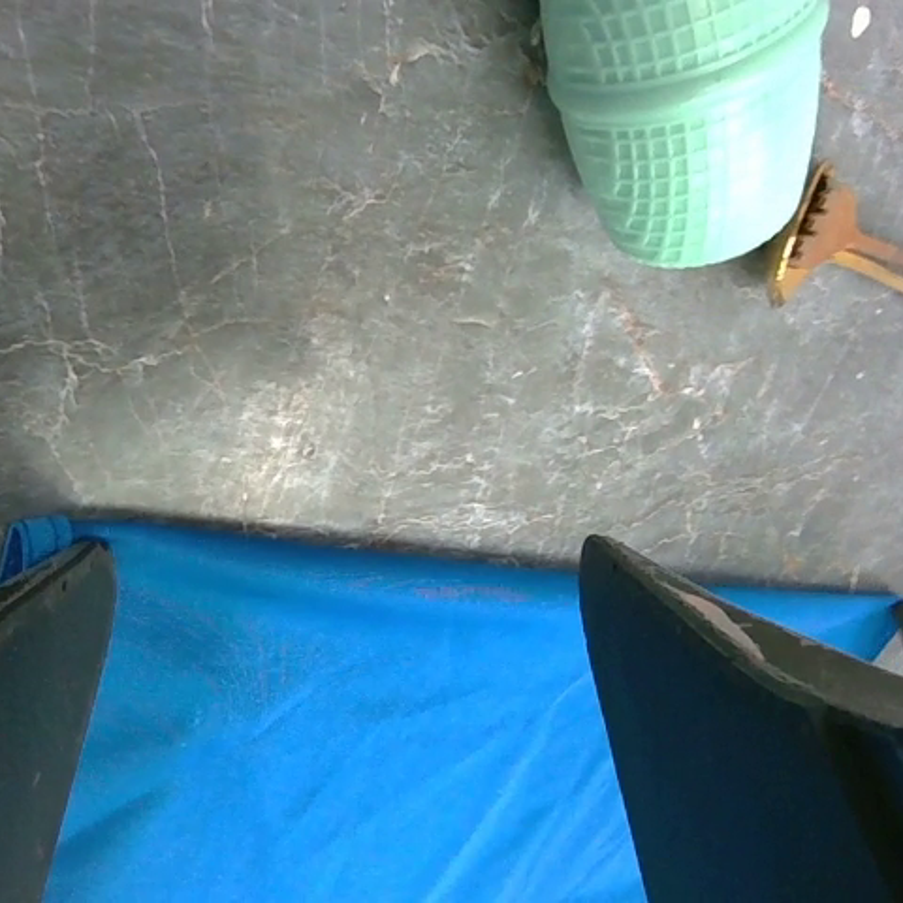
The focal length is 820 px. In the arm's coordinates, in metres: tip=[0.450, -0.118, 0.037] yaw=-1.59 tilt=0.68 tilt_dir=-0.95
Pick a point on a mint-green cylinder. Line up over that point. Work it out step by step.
Mint-green cylinder: at (685, 76)
Spot straight below the gripper: (274, 494)
Offset right in the image ≈ 0.054 m
Offset up in the image ≈ 0.079 m
Image right, in the arm's axes = (cos(yaw), sin(yaw)) = (cos(-1.59), sin(-1.59)) = (-0.019, -1.000)
Image up, in the arm's axes = (-sin(yaw), cos(yaw)) = (1.000, -0.019)
Move = offset right × image right + offset up × image up = 0.054 × (-0.019, -1.000) + 0.079 × (1.000, -0.019) = (0.078, -0.056) m
Target = tip + move = (0.450, -0.118) + (0.078, -0.056) = (0.528, -0.174) m
Length of the move = √(0.078² + (-0.056)²) = 0.096 m
Lined up before the move (within 0.02 m)? 0.096 ≥ 0.02, so no
